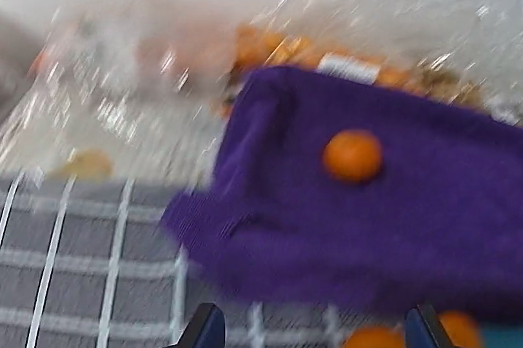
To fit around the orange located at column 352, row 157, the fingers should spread 4 cm.
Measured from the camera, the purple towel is 28 cm away.
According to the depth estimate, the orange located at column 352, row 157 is 28 cm from the camera.
